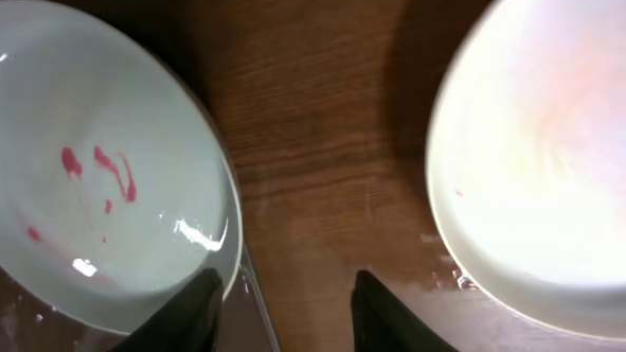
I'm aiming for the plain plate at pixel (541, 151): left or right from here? right
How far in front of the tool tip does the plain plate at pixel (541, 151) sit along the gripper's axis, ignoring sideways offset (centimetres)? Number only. 7.9
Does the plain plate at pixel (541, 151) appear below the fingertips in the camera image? no
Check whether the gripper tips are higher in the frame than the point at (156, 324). yes
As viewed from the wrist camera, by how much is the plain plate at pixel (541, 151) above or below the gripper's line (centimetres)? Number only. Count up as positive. 0.7
